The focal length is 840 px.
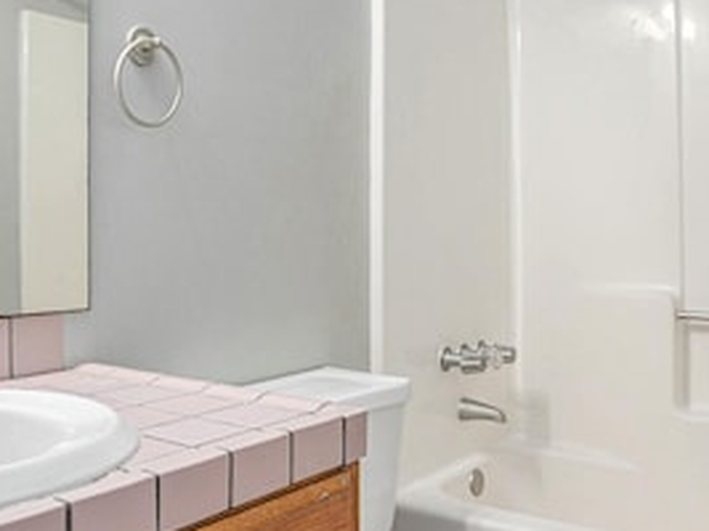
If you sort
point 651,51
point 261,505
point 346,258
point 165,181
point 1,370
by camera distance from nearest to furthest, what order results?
1. point 261,505
2. point 1,370
3. point 165,181
4. point 346,258
5. point 651,51

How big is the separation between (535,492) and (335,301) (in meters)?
1.01

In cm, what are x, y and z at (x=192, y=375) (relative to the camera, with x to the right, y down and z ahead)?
(-30, 20, 152)

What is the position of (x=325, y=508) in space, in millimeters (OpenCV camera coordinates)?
(-34, 265, 933)

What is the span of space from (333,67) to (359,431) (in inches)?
43.2

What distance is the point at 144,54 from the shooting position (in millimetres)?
1392

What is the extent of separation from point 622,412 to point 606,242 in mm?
490

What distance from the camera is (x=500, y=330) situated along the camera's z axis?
2.59 m

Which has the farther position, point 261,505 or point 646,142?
point 646,142

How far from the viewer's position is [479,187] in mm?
2467

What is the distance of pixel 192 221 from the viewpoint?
4.98 ft

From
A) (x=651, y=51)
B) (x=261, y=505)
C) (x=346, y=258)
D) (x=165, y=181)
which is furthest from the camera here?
(x=651, y=51)

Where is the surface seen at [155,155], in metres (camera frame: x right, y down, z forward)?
(-0.35, -0.19, 1.43)

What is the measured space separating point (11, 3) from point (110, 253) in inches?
16.2

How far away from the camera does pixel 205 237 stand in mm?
1548

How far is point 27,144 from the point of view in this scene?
3.99ft

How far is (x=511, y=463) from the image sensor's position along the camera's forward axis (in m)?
2.52

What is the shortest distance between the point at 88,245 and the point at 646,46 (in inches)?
70.6

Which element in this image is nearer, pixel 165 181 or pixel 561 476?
pixel 165 181

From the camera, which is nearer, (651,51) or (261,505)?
(261,505)

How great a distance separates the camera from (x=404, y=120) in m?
2.10

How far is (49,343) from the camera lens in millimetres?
1251

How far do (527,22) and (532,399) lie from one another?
45.9 inches
